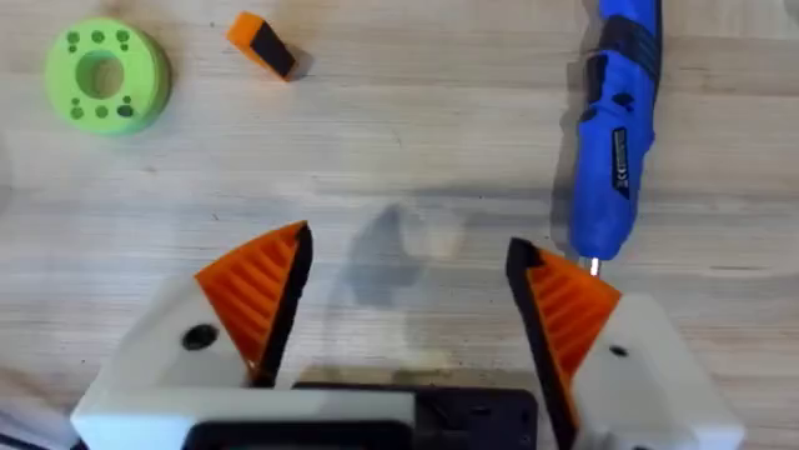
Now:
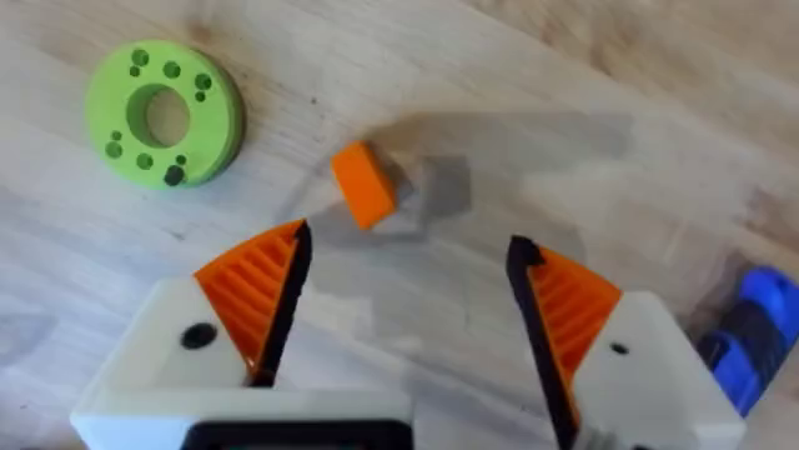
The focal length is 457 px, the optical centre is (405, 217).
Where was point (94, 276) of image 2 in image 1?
[98, 229]
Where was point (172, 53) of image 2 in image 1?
[95, 24]
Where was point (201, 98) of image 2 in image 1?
[125, 47]
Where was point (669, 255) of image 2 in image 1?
[538, 24]
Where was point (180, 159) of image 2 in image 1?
[126, 99]
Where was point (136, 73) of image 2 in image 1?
[74, 49]
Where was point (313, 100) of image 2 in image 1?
[212, 24]
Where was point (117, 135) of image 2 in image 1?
[76, 100]
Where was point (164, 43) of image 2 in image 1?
[87, 21]
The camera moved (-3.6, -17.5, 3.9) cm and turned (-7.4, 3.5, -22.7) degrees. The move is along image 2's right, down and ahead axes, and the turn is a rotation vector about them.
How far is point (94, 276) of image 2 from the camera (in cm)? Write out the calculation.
Match in image 1: (98, 229)
Lens distortion: small
Corrected for the turn = (98, 229) rotated by (7.4, -3.5, 22.7) degrees = (81, 37)
Parallax in y = 37 - 276 = -239 px
Pixels from centre = 37 - 217 = -180 px
Depth = (focal length × move down - pixels from centre × move ahead) / parallax = (457 × (-17.5) - (-180) × 3.9) / (-239) = (-7997.5 - (-702)) / (-239) = -7295.5 / (-239) = 30.5 cm
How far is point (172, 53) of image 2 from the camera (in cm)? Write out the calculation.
Match in image 1: (95, 24)
Lens distortion: small
Corrected for the turn = (95, 24) rotated by (7.4, -3.5, 22.7) degrees = (149, -187)
Parallax in y = -187 - 53 = -240 px
Pixels from centre = -187 - 217 = -404 px
Depth = (focal length × move down - pixels from centre × move ahead) / parallax = (457 × (-17.5) - (-404) × 3.9) / (-240) = (-7997.5 - (-1575.6)) / (-240) = -6421.9 / (-240) = 26.8 cm
